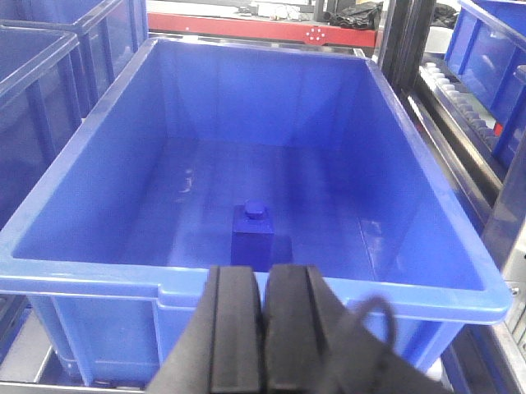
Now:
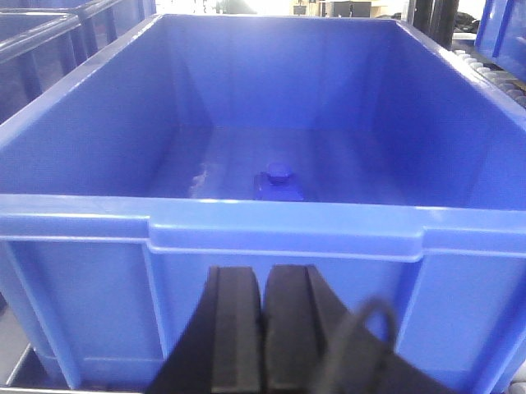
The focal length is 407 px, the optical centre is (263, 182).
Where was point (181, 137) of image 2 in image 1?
[169, 150]
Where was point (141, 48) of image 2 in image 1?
[139, 81]
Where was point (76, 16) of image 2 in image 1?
[76, 35]
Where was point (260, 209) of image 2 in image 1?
hidden
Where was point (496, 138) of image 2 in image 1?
[423, 201]
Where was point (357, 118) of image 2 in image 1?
[327, 140]
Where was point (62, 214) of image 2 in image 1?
[97, 280]
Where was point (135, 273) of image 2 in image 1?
[144, 314]
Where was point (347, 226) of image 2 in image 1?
hidden
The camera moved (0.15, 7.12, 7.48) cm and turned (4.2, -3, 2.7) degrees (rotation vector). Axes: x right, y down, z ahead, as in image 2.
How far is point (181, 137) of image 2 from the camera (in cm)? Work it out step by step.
Same point in image 1: (169, 150)
Lens distortion: small
With the camera's turn undone = (169, 150) rotated by (-4.2, 3, -2.7) degrees = (191, 184)
Shift in y = 184 - 137 = 47 px
Pixels from centre = 184 - 182 = 2 px
Depth = (focal length * move down - pixels from centre * move ahead) / shift = (407 * 7.12 - 2 * 7.48) / 47 = (2897.84 - 14.96) / 47 = 2882.88 / 47 = 61.3 cm
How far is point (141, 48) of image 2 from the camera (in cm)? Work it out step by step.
Same point in image 1: (139, 81)
Lens distortion: small
With the camera's turn undone = (139, 81) rotated by (-4.2, 3, -2.7) degrees = (160, 119)
Shift in y = 119 - 48 = 71 px
Pixels from centre = 119 - 182 = -63 px
Depth = (focal length * move down - pixels from centre * move ahead) / shift = (407 * 7.12 - (-63) * 7.48) / 71 = (2897.84 - (-471.24)) / 71 = 3369.08 / 71 = 47.5 cm
